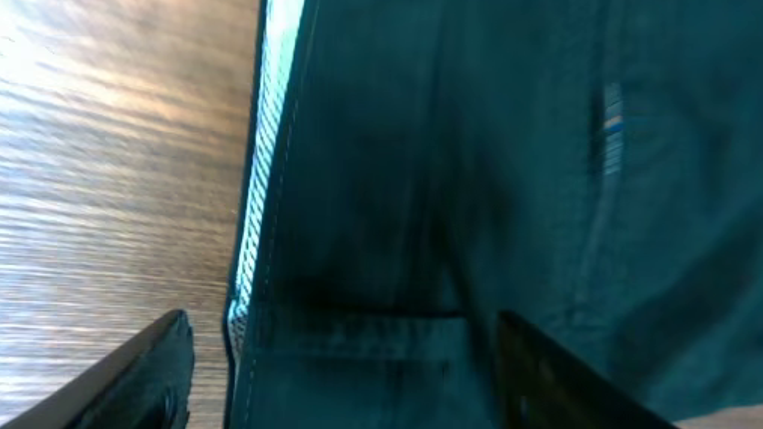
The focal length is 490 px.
Q: need to line up on the black garment at (551, 140), how much each way
Give it in centimetres. Roughly is fine. Leave out the unit. Use signs: + is right and up.
A: 7, 0
Q: Report the distance the black garment at (551, 140) lies ahead of the fingertips along the gripper's heading. Give it in centimetres. Roughly is fine. Leave out the unit.
A: 8
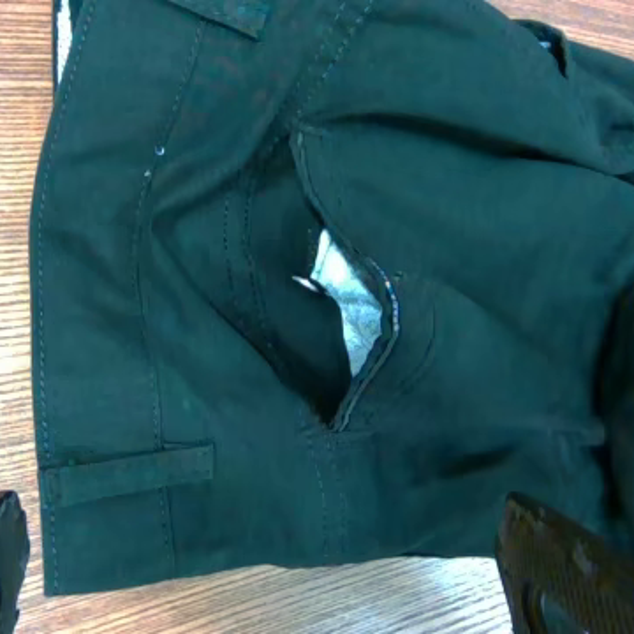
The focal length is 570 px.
Q: Report the distance the black garment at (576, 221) lies ahead of the fingertips along the gripper's heading. Give it in centimetres. Roughly is fine. Leave out the unit.
A: 18
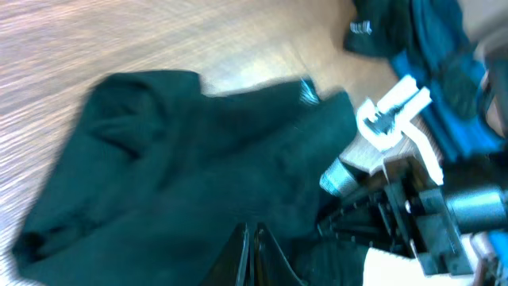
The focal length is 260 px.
Q: Report the distance the black garment at (184, 164) lies ahead of the fingertips along the gripper's heading. Give it in centimetres. Roughly is fine. Leave out the unit.
A: 11
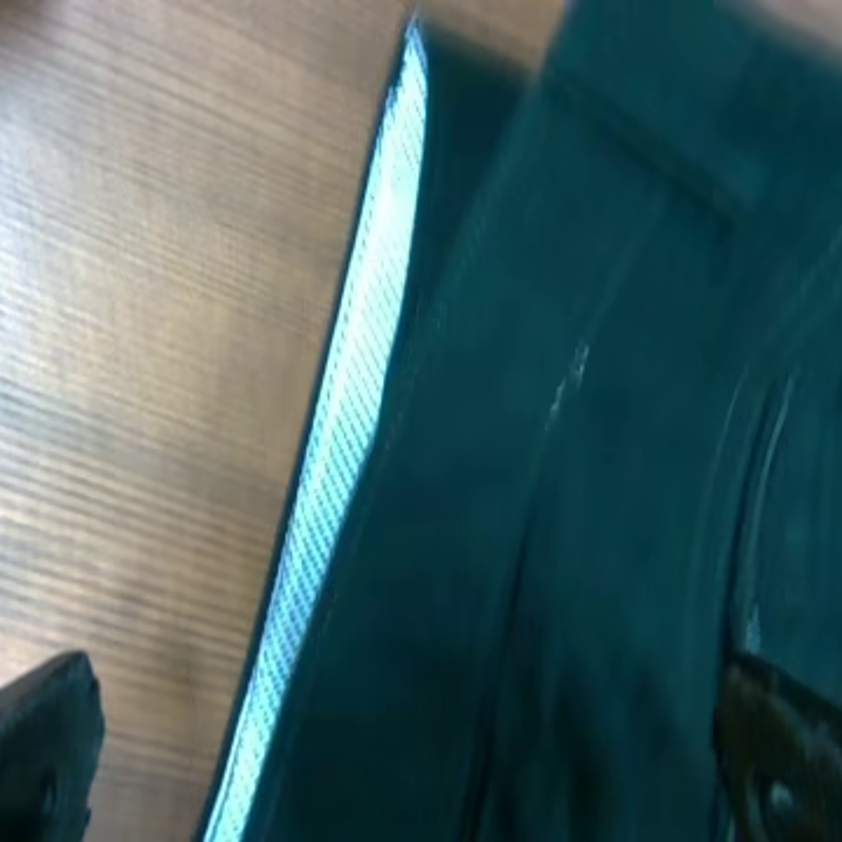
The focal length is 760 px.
Q: Report the distance the black garment at (770, 429) lies ahead of the fingertips along the gripper's heading. Give it in centimetres. Roughly is fine. Leave out the unit.
A: 11
